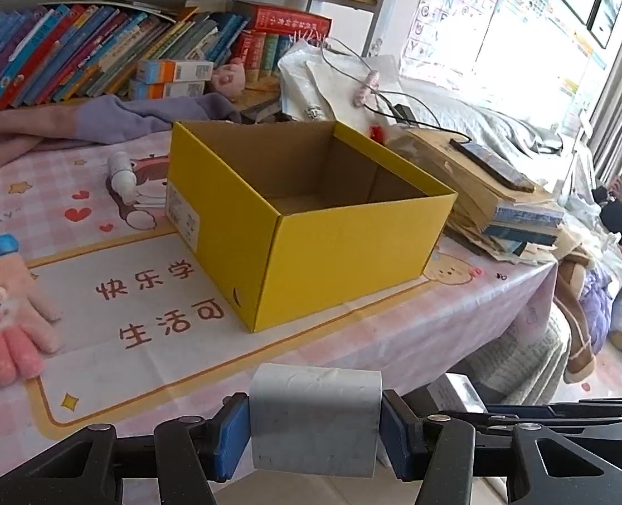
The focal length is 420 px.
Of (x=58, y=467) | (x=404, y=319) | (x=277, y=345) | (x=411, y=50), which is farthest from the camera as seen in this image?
(x=411, y=50)

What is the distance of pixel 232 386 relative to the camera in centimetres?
29.6

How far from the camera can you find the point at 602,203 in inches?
88.32

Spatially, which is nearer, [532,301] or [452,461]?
[452,461]

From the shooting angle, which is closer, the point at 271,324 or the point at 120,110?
the point at 271,324

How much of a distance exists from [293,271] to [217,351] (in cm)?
8.9

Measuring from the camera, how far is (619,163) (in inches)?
111.36

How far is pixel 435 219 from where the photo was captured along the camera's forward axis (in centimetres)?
41.8

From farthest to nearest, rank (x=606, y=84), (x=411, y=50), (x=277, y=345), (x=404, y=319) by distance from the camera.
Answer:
1. (x=606, y=84)
2. (x=411, y=50)
3. (x=404, y=319)
4. (x=277, y=345)

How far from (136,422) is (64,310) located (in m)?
0.130

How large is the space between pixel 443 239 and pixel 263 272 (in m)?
0.365

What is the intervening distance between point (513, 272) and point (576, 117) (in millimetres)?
2770

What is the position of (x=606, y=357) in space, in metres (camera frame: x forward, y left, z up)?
(1.717, -1.533, -0.499)

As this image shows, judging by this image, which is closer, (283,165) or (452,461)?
(452,461)

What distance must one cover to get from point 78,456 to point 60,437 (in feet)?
0.641

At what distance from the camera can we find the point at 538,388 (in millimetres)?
855

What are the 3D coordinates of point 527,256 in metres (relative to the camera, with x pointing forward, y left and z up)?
(0.628, -0.358, 0.001)

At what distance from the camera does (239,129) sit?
45.8cm

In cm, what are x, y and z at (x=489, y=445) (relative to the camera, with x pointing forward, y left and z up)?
(8.7, -4.4, -4.6)

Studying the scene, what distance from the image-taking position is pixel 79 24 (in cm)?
57.8

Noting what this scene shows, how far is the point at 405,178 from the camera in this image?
473mm

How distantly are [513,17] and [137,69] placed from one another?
5.532ft

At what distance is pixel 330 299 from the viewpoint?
38.7 centimetres
